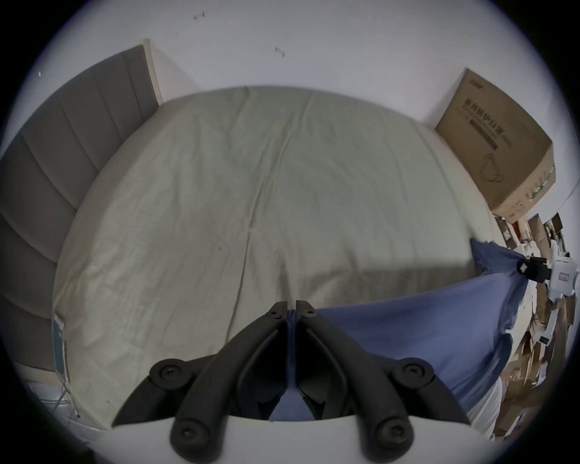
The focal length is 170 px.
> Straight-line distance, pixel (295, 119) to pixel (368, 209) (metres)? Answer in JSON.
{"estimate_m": 0.317}
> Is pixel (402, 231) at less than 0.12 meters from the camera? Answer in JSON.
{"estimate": false}
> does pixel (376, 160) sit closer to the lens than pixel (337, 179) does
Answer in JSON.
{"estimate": false}
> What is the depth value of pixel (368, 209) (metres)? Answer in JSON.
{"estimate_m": 0.271}
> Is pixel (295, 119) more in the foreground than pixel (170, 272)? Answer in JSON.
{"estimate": false}
